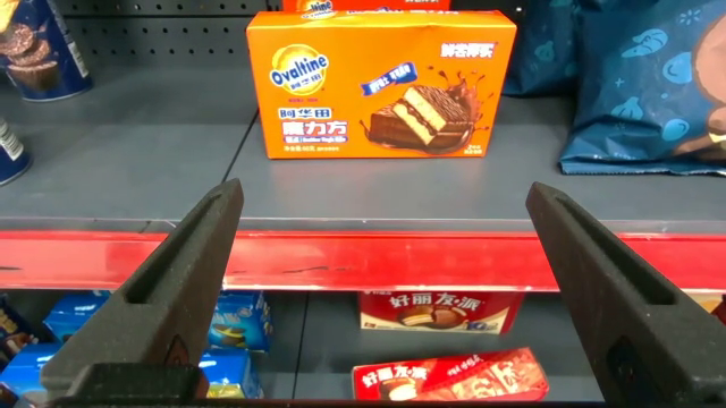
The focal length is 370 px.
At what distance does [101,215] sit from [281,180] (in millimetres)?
122

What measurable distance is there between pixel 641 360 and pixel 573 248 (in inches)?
1.24

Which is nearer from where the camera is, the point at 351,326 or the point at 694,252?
the point at 694,252

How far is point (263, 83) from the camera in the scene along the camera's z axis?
0.871 feet

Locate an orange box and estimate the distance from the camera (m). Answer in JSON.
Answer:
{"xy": [380, 84], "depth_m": 0.274}

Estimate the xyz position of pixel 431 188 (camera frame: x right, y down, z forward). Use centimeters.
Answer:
(5.1, -1.0, 27.6)

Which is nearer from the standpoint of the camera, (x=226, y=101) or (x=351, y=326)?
(x=226, y=101)

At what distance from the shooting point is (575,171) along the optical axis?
0.935ft

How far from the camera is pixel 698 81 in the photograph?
0.811 ft

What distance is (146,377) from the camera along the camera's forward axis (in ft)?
0.194

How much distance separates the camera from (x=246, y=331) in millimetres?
552

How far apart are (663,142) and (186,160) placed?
1.174ft

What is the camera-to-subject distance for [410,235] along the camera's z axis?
0.789ft

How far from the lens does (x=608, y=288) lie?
83 millimetres

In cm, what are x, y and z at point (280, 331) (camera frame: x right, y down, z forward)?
(-13.3, 21.0, 61.0)

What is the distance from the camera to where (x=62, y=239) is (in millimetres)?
241

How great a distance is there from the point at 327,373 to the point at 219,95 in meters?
0.418

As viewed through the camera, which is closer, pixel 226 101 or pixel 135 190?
pixel 135 190
